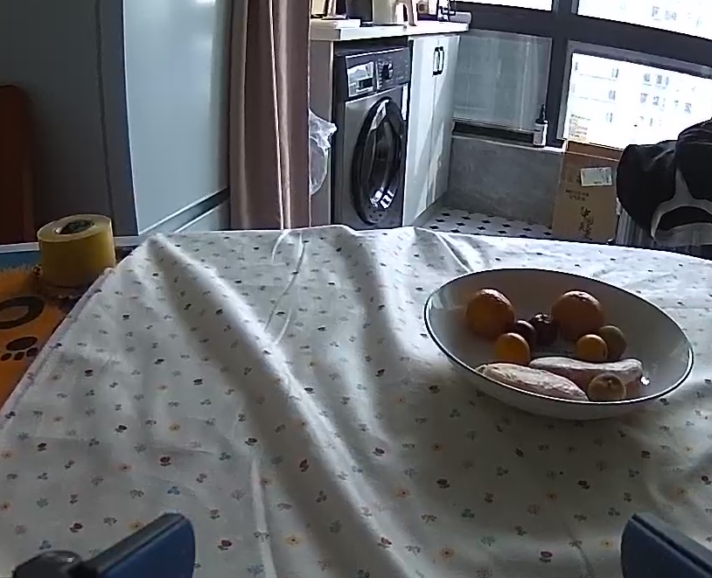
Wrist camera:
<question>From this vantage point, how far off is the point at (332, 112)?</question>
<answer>1.876 m.</answer>
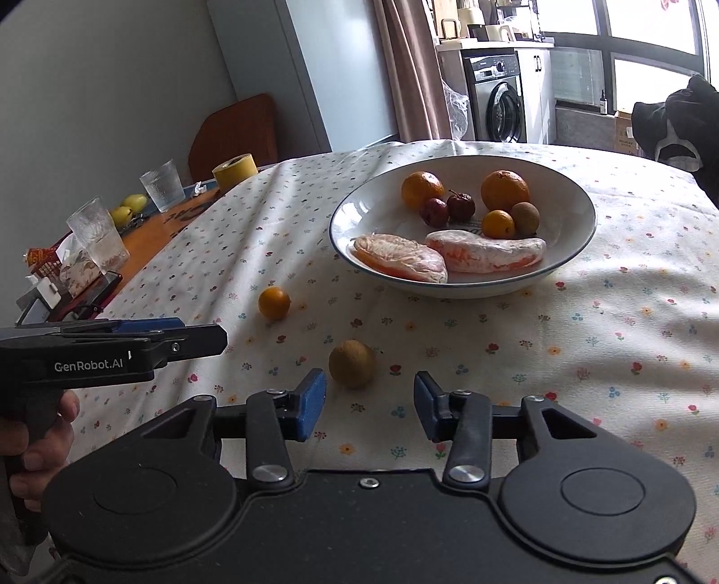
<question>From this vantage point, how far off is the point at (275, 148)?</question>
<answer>1.044 m.</answer>
